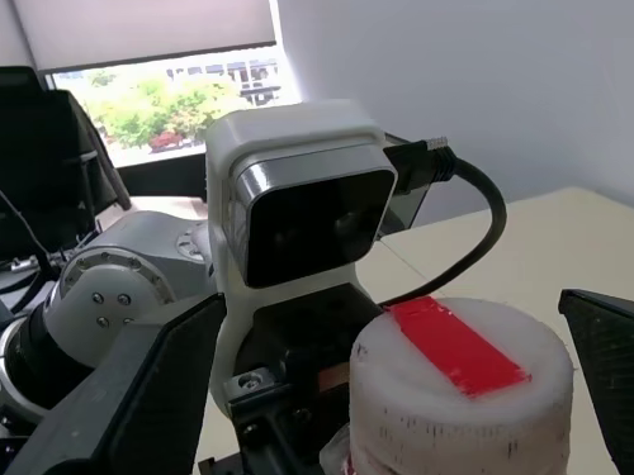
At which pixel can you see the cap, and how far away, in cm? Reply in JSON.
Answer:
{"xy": [458, 394], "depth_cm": 7.7}

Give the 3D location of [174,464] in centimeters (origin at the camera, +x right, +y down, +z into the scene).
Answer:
(-2.1, 3.4, 7.3)

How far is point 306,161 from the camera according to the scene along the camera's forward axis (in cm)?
12.7

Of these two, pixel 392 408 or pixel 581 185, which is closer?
pixel 392 408

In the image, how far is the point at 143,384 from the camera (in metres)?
0.067

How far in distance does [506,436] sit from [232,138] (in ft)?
0.304

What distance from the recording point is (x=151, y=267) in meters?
0.221

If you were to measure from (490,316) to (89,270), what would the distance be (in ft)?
0.609

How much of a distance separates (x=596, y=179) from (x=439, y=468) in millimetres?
872

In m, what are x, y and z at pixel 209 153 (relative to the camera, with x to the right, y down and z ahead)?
(-0.028, -0.022, 0.136)

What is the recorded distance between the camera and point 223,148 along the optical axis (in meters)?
0.129

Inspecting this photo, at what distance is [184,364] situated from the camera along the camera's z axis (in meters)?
0.081

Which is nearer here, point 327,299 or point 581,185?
point 327,299

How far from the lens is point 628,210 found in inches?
28.88

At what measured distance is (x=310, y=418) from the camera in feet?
0.444

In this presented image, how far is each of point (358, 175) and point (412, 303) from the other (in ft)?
0.133

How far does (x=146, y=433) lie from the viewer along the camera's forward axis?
6.6cm

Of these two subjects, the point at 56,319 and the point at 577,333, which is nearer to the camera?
the point at 577,333
